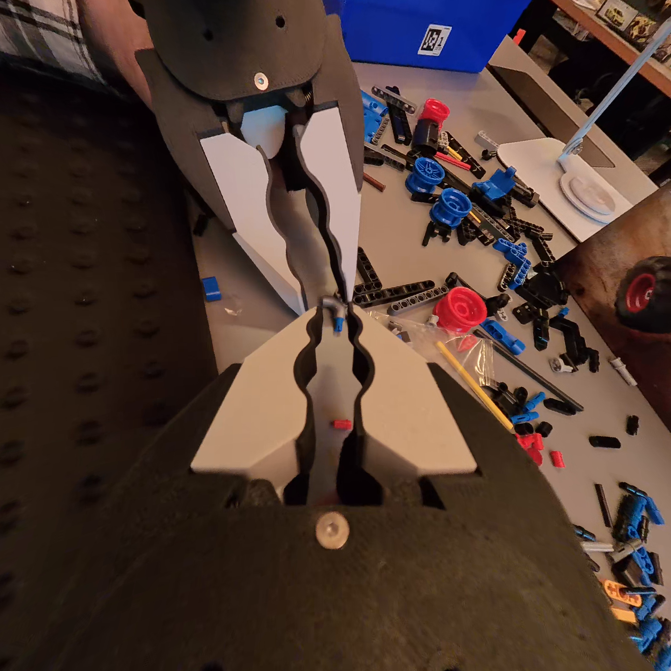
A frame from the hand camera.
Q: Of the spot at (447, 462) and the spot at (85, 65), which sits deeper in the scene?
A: The spot at (85, 65).
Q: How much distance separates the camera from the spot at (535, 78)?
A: Roughly 51.8cm.
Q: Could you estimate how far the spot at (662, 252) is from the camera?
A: Roughly 20.7cm.
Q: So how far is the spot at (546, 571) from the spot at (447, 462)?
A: Roughly 2.3cm.
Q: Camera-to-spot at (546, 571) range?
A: Roughly 4.8cm.
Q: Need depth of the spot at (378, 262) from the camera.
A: Roughly 22.1cm.
